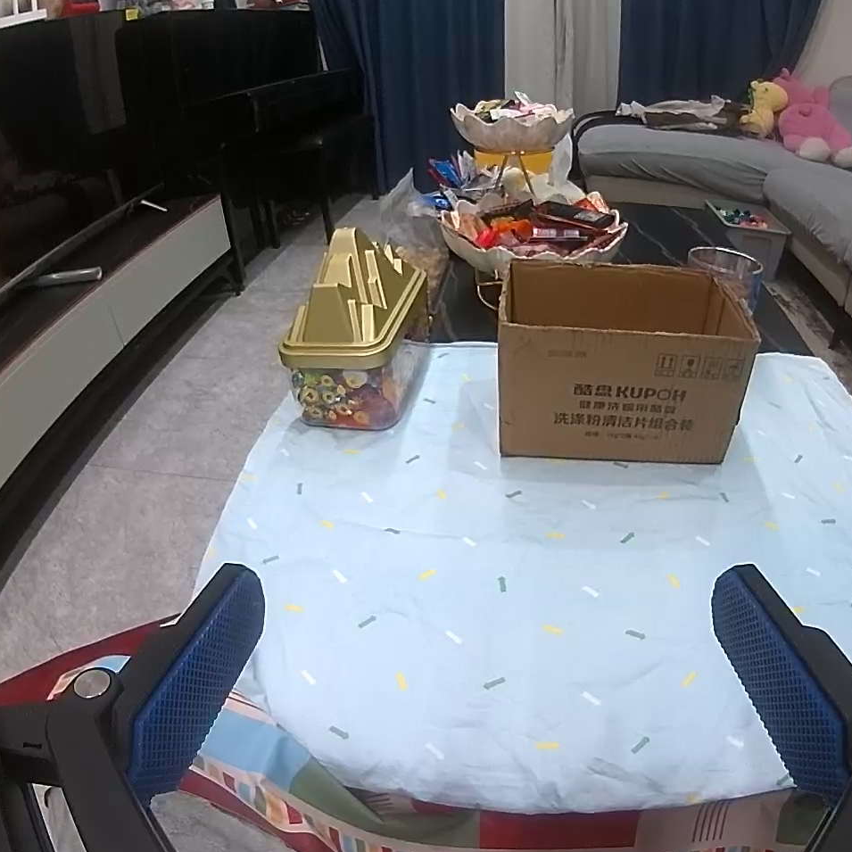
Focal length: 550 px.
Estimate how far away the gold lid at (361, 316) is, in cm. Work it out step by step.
Real span ≈ 10.4 cm
Edges: (310, 291), (402, 336)
Span in the image = √((402 - 310)² + (336 - 291)²) = 102 px
Depth = focal length · real span / span in the image = 550 · 10.4 / 102 = 56.1 cm
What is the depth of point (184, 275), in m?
1.482
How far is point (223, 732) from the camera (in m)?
0.296
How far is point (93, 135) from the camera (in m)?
1.226
